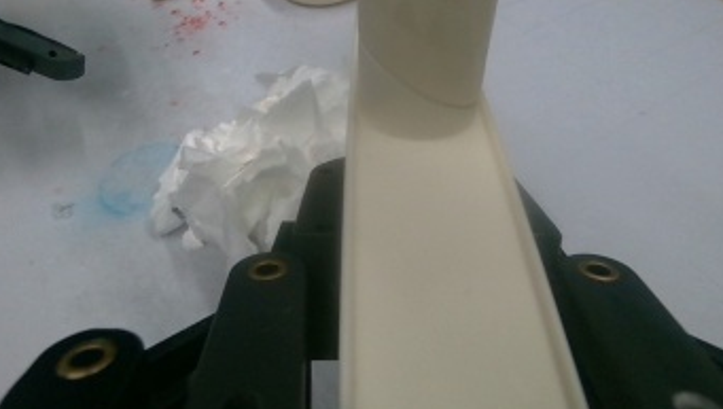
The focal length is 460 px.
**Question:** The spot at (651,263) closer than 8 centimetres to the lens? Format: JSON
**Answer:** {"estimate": false}

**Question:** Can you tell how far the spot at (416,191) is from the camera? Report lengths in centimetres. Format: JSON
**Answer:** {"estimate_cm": 8}

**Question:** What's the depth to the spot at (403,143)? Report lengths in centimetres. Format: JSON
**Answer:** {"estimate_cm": 9}

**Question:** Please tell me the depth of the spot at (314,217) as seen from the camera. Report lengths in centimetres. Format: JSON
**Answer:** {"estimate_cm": 9}

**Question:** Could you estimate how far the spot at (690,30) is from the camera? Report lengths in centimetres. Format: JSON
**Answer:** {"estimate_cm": 29}

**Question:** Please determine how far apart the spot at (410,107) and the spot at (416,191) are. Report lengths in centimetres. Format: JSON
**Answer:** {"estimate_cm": 2}

